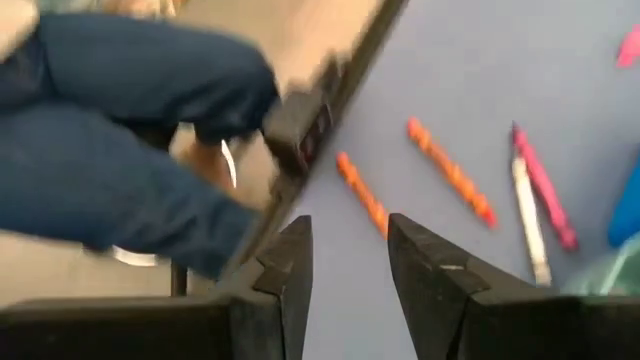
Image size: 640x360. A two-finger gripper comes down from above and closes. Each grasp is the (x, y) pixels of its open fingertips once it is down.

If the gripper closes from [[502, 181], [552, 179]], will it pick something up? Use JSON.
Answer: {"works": true}

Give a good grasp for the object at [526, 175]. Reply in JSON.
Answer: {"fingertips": [[498, 196], [569, 195]]}

